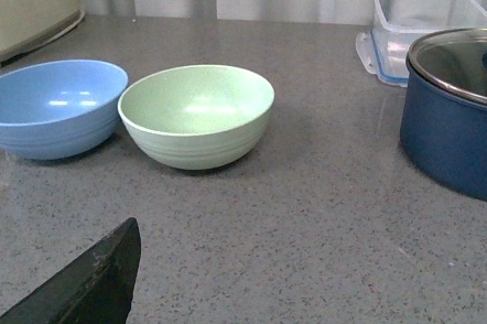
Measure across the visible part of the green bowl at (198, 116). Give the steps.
Real size ≈ 12.3 cm
Edge pixels: (121, 117), (268, 117)
Size in the image = 268 - 121 = 147 px
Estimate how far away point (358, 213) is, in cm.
33.4
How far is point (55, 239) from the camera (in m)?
0.31
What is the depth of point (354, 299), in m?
0.27
